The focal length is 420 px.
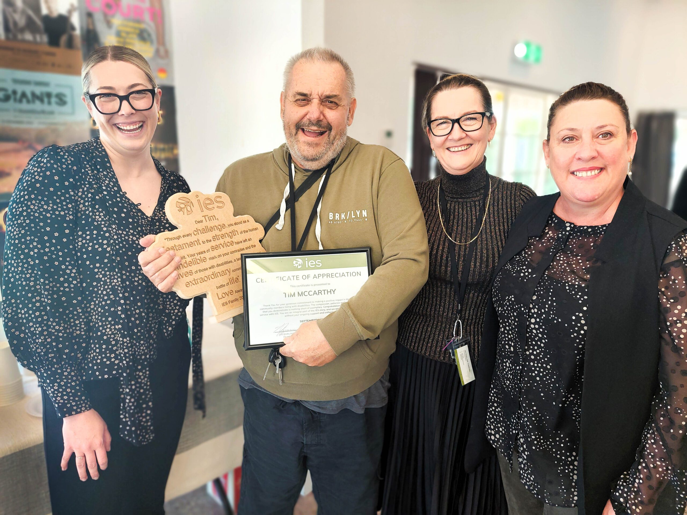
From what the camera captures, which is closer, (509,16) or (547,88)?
(509,16)

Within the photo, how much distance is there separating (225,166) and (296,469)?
1538 mm

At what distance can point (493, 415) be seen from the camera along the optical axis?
1336 mm

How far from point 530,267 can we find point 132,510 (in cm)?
142

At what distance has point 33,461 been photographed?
135 cm

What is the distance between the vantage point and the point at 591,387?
104cm

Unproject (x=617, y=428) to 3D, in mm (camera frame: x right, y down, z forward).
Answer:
(687, 428, 1058)

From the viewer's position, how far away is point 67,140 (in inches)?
68.5

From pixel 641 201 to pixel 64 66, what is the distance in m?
2.08

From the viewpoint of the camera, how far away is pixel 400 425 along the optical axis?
158cm

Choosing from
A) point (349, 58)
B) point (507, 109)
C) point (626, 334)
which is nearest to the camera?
point (626, 334)

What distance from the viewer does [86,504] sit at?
1.24m

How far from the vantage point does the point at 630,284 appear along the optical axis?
100cm

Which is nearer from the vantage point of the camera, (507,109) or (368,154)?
(368,154)

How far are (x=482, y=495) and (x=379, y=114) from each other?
2.48 m

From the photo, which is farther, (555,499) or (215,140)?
(215,140)

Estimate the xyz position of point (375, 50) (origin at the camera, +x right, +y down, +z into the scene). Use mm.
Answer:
(224, -1437, 2924)

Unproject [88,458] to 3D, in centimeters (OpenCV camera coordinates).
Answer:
(-71, 56, 118)

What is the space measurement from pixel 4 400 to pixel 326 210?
3.99 ft

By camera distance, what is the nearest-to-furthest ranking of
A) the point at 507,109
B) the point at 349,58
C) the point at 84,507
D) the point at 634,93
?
the point at 84,507
the point at 349,58
the point at 507,109
the point at 634,93

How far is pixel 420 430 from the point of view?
1538mm

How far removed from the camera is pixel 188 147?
211 cm

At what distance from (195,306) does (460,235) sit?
3.08 ft
